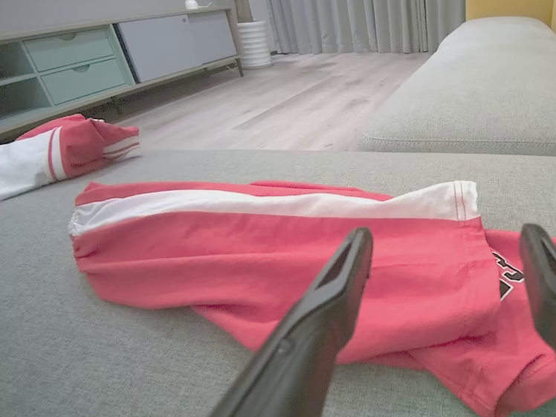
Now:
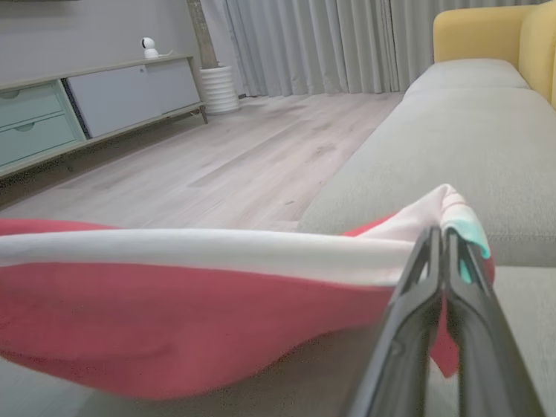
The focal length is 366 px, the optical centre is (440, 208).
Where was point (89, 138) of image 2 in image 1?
[138, 83]
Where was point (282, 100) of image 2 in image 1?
[312, 58]
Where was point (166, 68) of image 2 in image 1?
[206, 19]
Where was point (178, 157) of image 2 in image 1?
[219, 105]
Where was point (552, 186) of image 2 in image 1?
out of view
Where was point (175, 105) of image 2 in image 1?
[213, 56]
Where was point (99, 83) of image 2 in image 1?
[146, 30]
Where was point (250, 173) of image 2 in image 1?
[290, 120]
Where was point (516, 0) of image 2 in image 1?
out of view
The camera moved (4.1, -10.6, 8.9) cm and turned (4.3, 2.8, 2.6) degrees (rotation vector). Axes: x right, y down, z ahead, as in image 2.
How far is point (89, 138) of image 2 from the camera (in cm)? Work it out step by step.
Match in image 1: (138, 83)
Lens distortion: too large to triangulate
Depth by eye ≈ 187.4 cm
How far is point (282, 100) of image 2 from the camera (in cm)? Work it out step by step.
Match in image 1: (312, 58)
Lens distortion: small
Corrected for the turn = (312, 58) rotated by (-4.3, -2.8, -2.6) degrees = (289, 93)
Shift in x = 289 − 282 = 7 px, too small to triangulate
Depth by eye ≈ 348.3 cm
